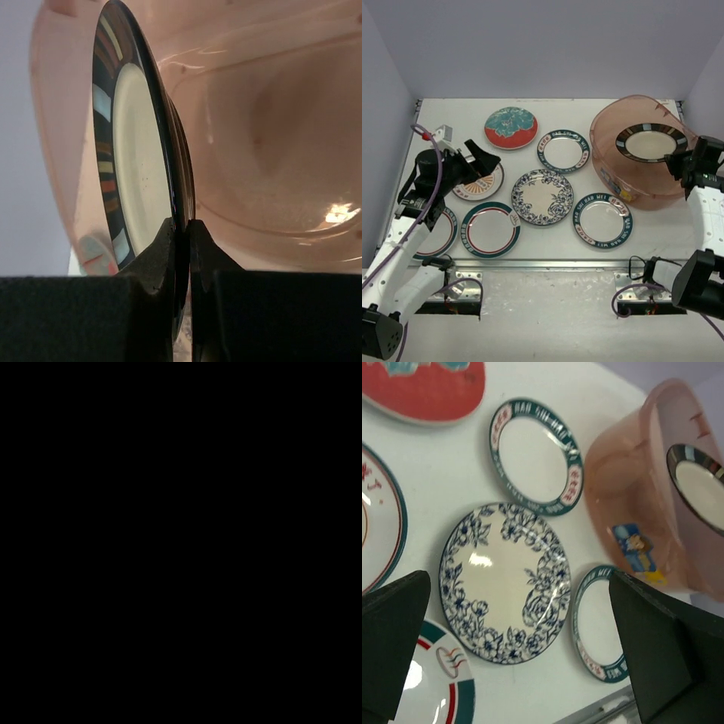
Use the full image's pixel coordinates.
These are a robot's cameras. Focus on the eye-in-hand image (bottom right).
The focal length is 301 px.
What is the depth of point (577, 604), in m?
0.494
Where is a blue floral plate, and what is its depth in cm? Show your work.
Position in the image: (505, 578)
Edges: (504, 502), (504, 664)
Apparent size = 664 - 502 = 162 px
Real size ~ 21.5 cm
Depth = focal length * real size / apparent size = 301 * 21.5 / 162 = 39.9 cm
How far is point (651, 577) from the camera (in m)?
0.541
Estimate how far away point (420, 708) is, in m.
0.318
